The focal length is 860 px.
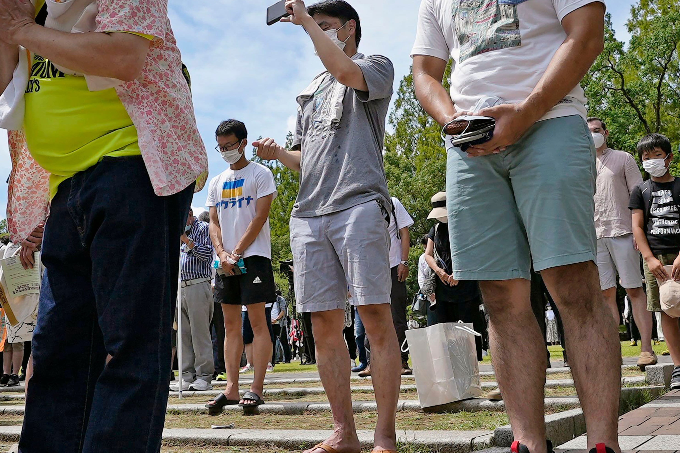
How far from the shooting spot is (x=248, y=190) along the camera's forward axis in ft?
25.2

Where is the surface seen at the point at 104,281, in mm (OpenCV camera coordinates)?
(-664, 154, 2400)

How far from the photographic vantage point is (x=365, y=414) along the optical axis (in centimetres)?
592

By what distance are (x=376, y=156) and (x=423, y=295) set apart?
7695mm

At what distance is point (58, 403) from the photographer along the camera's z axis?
259cm

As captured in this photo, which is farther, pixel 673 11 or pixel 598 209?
pixel 673 11

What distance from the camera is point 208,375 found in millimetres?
10147

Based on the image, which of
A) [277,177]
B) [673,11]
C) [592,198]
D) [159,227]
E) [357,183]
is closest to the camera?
[159,227]

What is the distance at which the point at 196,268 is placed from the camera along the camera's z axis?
10012 mm

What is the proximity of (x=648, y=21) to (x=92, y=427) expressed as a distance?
2761cm

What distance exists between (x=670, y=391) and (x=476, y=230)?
3.95 meters

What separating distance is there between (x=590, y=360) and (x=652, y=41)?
24392 mm

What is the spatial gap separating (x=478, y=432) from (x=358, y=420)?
146cm

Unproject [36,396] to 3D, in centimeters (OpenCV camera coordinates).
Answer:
(-92, 51, 260)

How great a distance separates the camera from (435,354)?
230 inches

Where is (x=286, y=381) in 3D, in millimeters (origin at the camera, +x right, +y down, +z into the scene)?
(-687, 1952, 11036)

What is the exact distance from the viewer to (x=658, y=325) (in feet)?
57.2

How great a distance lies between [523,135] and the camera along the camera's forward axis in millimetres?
3254

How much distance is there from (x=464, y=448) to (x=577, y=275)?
1.24m

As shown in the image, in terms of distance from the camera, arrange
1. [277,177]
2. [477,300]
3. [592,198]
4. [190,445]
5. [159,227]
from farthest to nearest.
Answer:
[277,177], [477,300], [190,445], [592,198], [159,227]

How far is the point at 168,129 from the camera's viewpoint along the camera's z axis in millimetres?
2488

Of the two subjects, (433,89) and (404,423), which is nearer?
(433,89)

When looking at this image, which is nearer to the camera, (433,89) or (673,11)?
(433,89)
